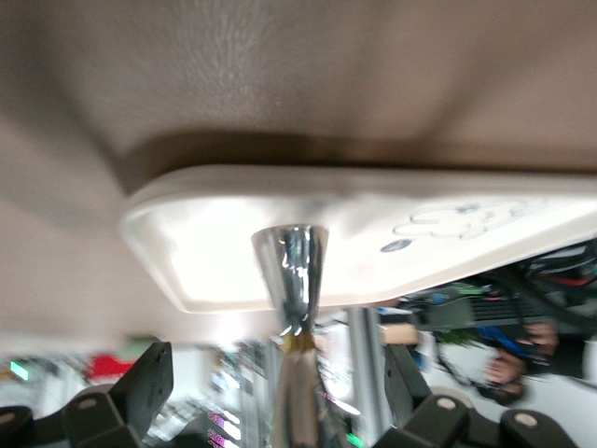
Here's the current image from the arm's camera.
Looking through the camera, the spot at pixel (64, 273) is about 22.8 cm away.
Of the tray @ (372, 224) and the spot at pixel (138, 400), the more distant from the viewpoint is the tray @ (372, 224).
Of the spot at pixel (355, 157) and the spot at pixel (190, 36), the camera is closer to the spot at pixel (190, 36).
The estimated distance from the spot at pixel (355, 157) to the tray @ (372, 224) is 6.7 cm.
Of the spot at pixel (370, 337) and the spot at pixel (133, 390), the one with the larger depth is the spot at pixel (370, 337).
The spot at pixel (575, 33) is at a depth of 7.2 cm.
